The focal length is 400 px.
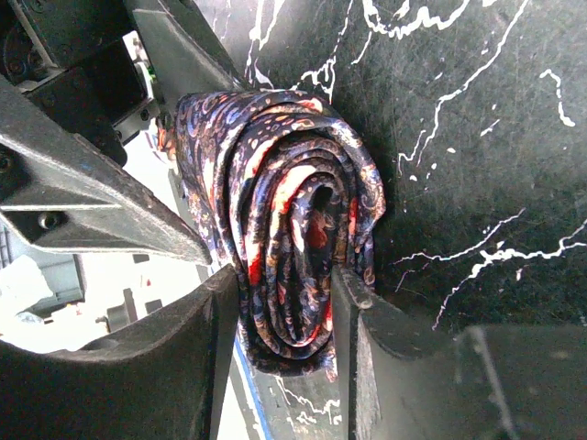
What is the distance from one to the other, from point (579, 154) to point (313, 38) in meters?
0.107

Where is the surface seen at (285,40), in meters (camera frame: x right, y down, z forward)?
(-0.003, -0.077, 0.172)

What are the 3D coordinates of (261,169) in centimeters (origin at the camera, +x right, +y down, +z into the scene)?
(-0.9, -1.5, 11.9)

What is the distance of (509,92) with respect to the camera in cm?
9.0

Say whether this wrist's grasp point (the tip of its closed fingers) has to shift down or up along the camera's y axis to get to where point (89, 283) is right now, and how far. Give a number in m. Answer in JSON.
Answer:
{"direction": "down", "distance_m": 0.309}

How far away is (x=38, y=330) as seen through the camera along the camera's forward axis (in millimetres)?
1955

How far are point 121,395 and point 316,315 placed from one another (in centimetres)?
8.8

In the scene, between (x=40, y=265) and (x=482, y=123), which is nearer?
(x=482, y=123)

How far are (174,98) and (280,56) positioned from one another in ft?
0.177

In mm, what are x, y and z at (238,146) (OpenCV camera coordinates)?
(-17, -23, 123)

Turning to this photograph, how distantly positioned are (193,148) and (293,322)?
7.3 centimetres

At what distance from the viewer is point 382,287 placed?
5.73 inches

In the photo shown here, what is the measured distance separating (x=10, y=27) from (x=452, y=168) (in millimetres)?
168

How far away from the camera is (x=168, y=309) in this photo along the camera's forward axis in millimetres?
98

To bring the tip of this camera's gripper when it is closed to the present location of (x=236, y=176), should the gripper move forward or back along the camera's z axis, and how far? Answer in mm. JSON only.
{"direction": "back", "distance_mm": 27}

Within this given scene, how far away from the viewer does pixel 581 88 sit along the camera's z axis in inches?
3.04

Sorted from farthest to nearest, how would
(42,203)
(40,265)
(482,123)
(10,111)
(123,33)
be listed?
(40,265)
(123,33)
(42,203)
(10,111)
(482,123)

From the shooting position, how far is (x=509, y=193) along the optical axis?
9.5 centimetres

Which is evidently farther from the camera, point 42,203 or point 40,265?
point 40,265

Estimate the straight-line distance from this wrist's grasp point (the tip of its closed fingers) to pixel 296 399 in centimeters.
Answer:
12.8

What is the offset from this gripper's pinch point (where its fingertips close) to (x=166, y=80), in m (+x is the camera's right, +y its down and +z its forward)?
(-0.055, -0.084, 0.036)

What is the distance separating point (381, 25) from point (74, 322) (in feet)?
7.513

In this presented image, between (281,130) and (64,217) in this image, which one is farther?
(64,217)

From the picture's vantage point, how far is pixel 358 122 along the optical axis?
0.459ft

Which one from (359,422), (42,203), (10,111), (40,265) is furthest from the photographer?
(40,265)

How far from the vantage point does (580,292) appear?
0.084m

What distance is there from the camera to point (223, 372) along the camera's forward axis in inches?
4.43
